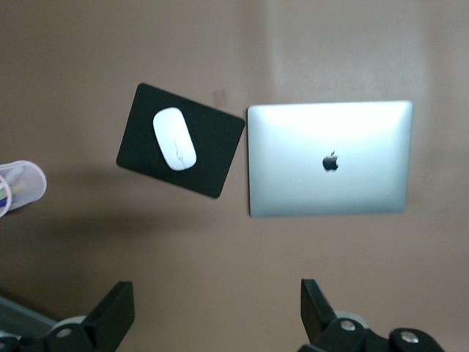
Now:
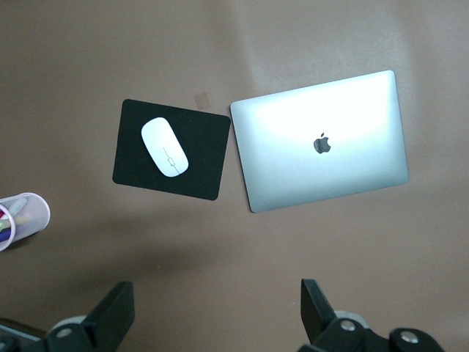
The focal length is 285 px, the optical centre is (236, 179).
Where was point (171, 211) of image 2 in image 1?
[171, 203]
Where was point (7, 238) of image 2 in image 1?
[3, 206]
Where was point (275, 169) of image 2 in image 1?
[281, 178]
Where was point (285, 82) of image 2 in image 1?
[306, 94]
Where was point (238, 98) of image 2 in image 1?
[256, 102]
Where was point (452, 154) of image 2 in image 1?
[449, 191]
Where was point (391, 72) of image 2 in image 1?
[410, 103]
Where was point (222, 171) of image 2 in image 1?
[228, 171]
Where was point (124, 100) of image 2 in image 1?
[140, 84]
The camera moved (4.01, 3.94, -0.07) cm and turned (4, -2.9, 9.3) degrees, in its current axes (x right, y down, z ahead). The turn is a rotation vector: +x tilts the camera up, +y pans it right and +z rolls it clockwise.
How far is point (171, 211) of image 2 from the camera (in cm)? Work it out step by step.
In image 1: (171, 203)
Lens distortion: small
Corrected for the turn = (171, 203) rotated by (-4, 2.9, -9.3) degrees = (192, 232)
Shift in x = 192 - 171 = 21 px
Pixels from centre = 192 - 236 = -44 px
Depth = (focal length × move right - pixels from centre × move ahead) / shift = (285 × 4.01 - (-44) × (-0.07)) / 21 = (1142.85 - 3.08) / 21 = 1139.77 / 21 = 54.3 cm
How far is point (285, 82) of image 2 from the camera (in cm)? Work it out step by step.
In image 1: (306, 94)
Lens distortion: small
Corrected for the turn = (306, 94) rotated by (-4, 2.9, -9.3) degrees = (307, 103)
Shift in x = 307 - 285 = 22 px
Pixels from centre = 307 - 236 = 71 px
Depth = (focal length × move right - pixels from centre × move ahead) / shift = (285 × 4.01 - 71 × (-0.07)) / 22 = (1142.85 - (-4.97)) / 22 = 1147.82 / 22 = 52.2 cm
